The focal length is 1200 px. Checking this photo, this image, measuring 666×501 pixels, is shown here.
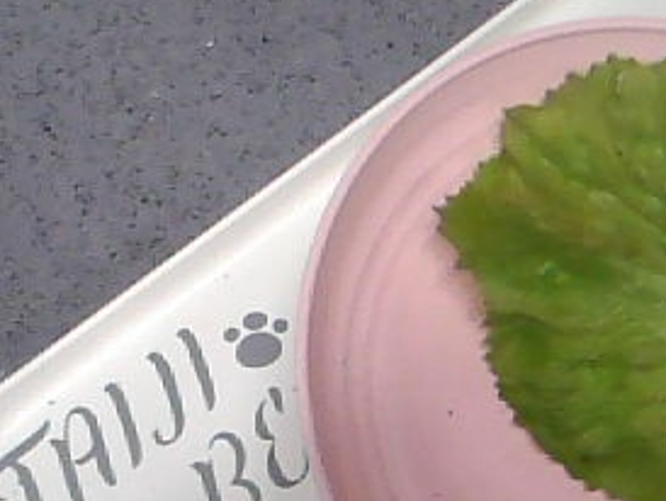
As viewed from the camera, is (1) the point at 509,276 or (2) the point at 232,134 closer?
(1) the point at 509,276

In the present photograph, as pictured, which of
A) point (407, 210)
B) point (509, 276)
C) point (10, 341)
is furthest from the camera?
point (10, 341)

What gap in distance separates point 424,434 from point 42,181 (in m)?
0.176

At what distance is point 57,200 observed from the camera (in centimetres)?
42.7

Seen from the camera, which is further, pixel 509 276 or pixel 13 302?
pixel 13 302

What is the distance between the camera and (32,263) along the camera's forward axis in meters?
0.418

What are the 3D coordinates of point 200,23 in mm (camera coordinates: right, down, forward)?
(-48, -82, 450)

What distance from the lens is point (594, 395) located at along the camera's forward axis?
0.937 feet

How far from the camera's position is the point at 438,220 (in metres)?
0.356

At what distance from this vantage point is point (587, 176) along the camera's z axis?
1.047 feet

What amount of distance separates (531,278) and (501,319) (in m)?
0.013

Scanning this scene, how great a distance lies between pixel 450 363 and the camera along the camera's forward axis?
337mm

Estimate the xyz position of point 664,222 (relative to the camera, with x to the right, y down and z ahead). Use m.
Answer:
(0.088, -0.008, 0.313)

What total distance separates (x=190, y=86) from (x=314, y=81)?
0.045 m

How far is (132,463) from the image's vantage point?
15.00 inches

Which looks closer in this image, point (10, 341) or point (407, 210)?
point (407, 210)

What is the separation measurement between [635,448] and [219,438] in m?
0.147

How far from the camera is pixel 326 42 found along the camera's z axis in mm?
439

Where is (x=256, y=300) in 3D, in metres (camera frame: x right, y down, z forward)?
(-0.025, 0.016, 0.396)

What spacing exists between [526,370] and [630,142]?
0.071 metres

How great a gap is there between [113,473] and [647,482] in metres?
0.176

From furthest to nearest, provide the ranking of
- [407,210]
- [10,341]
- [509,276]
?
[10,341]
[407,210]
[509,276]

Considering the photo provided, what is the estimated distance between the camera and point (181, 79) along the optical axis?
1.448 feet
